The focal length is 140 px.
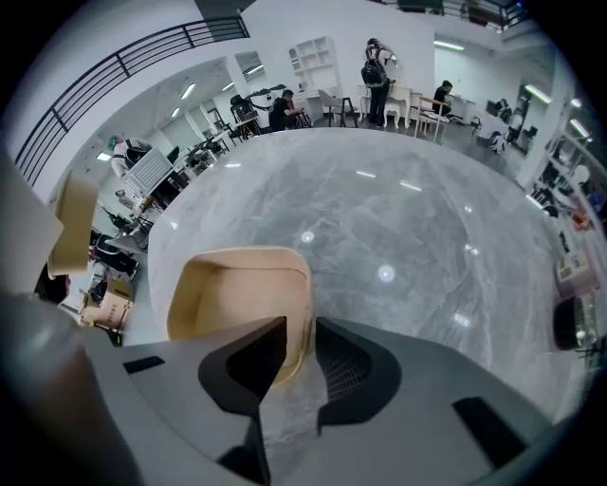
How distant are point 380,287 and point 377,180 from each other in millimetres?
175

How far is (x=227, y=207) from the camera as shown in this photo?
28.7 centimetres

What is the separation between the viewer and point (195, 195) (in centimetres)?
39.7

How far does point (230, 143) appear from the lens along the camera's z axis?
3.158 m

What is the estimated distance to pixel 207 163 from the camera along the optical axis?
2962mm

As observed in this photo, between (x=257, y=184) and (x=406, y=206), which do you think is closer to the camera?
(x=406, y=206)

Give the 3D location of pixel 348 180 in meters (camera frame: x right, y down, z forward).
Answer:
(0.084, -0.115, 0.224)

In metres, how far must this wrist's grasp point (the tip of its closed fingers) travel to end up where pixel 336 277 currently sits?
0.068

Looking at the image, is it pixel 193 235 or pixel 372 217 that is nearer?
pixel 372 217

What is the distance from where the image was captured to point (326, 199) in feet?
0.703

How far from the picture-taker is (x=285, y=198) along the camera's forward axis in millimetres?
243

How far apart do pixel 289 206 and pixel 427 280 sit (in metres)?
0.212

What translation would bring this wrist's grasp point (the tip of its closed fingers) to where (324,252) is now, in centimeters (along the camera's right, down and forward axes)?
(3.8, -4.9, 6.3)

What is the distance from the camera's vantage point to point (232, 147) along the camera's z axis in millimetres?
3250

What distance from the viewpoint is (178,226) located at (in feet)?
1.066

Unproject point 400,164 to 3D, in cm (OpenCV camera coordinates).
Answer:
(19.1, -15.8, 21.4)

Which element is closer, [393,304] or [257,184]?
[393,304]

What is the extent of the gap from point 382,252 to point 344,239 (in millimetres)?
47

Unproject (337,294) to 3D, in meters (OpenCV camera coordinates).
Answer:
(0.039, 0.048, 0.141)

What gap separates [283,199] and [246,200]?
0.089 m

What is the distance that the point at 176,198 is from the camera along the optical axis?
0.460 metres

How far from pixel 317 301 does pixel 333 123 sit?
11.370 feet

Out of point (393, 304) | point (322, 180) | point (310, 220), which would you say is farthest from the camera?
point (322, 180)

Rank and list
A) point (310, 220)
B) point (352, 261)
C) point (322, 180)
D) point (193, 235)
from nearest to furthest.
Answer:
point (352, 261) < point (310, 220) < point (322, 180) < point (193, 235)

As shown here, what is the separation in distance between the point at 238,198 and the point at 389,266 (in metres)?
0.303

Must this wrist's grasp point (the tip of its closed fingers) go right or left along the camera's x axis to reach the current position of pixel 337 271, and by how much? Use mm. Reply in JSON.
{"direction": "right", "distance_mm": 49}
